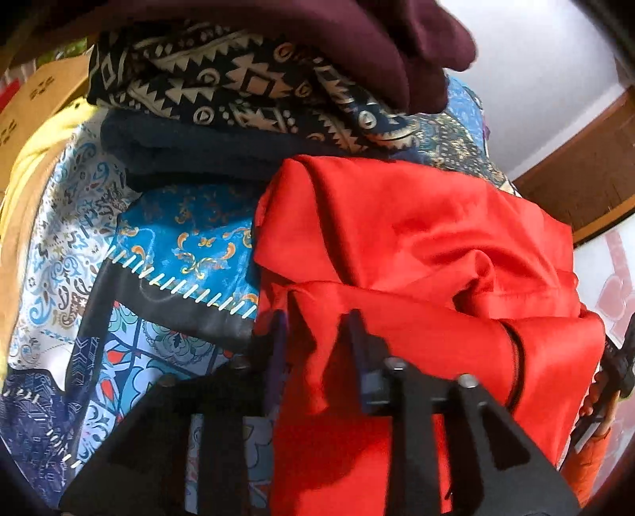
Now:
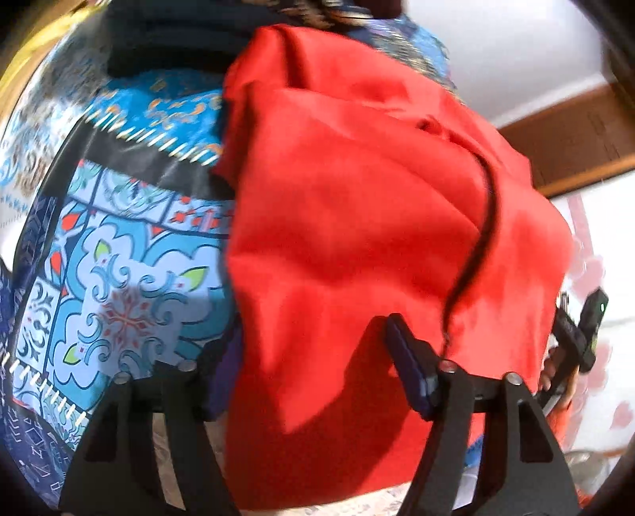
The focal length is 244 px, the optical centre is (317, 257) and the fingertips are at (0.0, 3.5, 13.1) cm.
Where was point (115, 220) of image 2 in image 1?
[161, 365]
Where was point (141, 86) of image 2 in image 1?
[165, 217]
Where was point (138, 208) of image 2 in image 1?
[183, 358]
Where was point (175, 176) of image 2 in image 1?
[216, 328]
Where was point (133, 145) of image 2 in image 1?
[167, 295]
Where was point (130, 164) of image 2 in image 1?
[167, 316]
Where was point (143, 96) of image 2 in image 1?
[168, 231]
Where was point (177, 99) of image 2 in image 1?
[206, 233]
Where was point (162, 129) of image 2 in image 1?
[195, 280]
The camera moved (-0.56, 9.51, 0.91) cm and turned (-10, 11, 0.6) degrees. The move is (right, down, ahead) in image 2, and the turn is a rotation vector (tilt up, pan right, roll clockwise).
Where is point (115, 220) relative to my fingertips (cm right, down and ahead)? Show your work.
Match in image 1: (161, 365)
Lens distortion: too large to triangulate
Estimated depth ≈ 13.3 cm
Right of the camera ≈ -15.1 cm
Down from the camera ≈ -2.7 cm
From the fingertips = (right, down, depth) - fingertips = (-15.1, -2.7, 13.3) - (0.0, 3.5, 13.1) = (-15.1, -6.2, 0.2) cm
Between the fingers? no
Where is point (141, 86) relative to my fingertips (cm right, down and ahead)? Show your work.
Match in image 1: (165, 217)
Lens distortion: too large to triangulate
Estimated depth ≈ 13.8 cm
Right of the camera ≈ -16.4 cm
Down from the camera ≈ -16.0 cm
From the fingertips = (right, down, depth) - fingertips = (-16.4, -16.0, 13.8) - (0.0, 3.5, 13.1) = (-16.4, -19.5, 0.7) cm
Between the fingers? no
